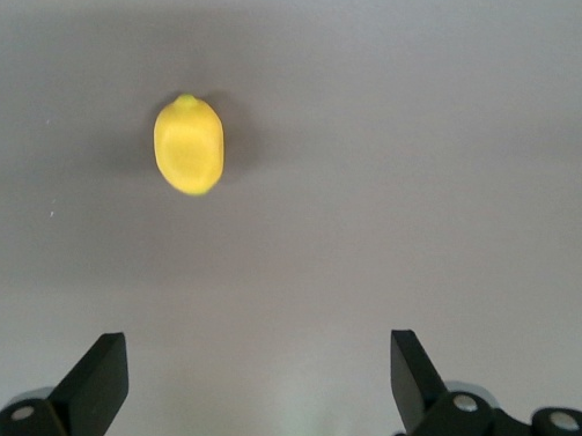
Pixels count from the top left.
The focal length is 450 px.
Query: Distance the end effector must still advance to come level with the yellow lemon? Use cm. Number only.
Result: 23
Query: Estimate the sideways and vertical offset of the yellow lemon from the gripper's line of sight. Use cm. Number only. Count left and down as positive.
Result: [7, -7]
